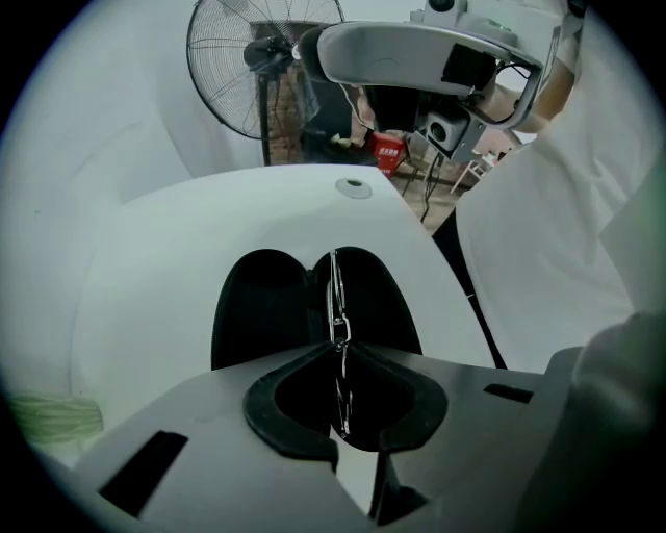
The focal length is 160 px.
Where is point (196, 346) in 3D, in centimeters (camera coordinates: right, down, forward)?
(-12.9, 7.5, 10.9)

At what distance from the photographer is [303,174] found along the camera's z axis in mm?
237

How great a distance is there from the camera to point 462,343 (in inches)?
5.54

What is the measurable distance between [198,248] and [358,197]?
0.228 metres

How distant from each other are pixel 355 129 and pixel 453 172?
1488mm

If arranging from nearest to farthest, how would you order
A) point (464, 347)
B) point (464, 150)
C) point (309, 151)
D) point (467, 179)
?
point (464, 150)
point (464, 347)
point (309, 151)
point (467, 179)

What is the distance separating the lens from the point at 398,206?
0.758 feet

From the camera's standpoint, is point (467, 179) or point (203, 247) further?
point (467, 179)

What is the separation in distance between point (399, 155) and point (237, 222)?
59.54 inches

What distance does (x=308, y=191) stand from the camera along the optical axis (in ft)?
0.717

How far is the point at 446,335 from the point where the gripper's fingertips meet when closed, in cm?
12.2

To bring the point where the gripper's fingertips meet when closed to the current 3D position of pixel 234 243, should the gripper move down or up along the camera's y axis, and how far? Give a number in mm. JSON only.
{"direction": "up", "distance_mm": 80}

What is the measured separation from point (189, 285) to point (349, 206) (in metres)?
0.219

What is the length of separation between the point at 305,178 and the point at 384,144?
1.250 metres

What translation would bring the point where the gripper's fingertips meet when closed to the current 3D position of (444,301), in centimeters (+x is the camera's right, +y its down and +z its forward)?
(12.2, -1.1, 5.3)

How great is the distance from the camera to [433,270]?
0.596ft

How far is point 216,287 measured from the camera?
138mm

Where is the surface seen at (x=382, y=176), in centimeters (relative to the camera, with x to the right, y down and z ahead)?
(9.0, -17.1, 27.1)

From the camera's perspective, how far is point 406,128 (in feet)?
0.318

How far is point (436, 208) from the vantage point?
1367mm

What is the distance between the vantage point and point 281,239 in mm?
173

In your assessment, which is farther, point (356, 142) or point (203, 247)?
point (356, 142)

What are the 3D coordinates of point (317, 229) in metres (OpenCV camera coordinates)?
(-0.021, -0.044, 0.187)

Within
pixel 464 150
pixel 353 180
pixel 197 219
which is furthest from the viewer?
pixel 353 180

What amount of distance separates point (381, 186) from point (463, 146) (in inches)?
6.89

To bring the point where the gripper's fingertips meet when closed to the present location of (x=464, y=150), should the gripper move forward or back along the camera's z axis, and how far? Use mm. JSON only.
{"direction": "back", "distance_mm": 23}
